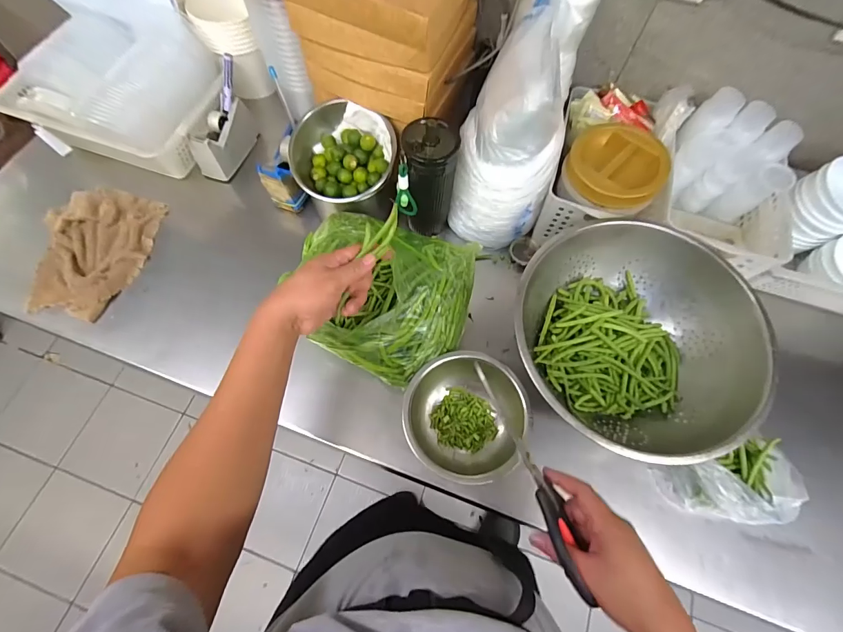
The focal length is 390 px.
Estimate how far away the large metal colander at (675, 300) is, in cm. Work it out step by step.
Opposite edges: (515, 338), (775, 338)
Actual size ≈ 37.6 cm
Apparent size = 775 - 515 = 260 px
Distance from the camera = focal length · actual size / apparent size = 390 · 37.6 / 260 = 56.4 cm
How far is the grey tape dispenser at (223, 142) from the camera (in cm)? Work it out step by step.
Opposite edges: (249, 110), (201, 174)
Actual size ≈ 15.5 cm
Apparent size = √((249 - 201)² + (174 - 110)²) = 80 px
Distance from the camera = focal length · actual size / apparent size = 390 · 15.5 / 80 = 75.6 cm
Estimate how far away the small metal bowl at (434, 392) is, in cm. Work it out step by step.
Opposite edges: (466, 350), (466, 484)
Actual size ≈ 18.9 cm
Apparent size = 484 - 350 = 134 px
Distance from the camera = focal length · actual size / apparent size = 390 · 18.9 / 134 = 55.0 cm
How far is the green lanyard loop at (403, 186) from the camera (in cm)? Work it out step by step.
Opposite edges: (400, 158), (413, 216)
Actual size ≈ 9.3 cm
Apparent size = √((413 - 400)² + (216 - 158)²) = 59 px
Distance from the camera = focal length · actual size / apparent size = 390 · 9.3 / 59 = 61.5 cm
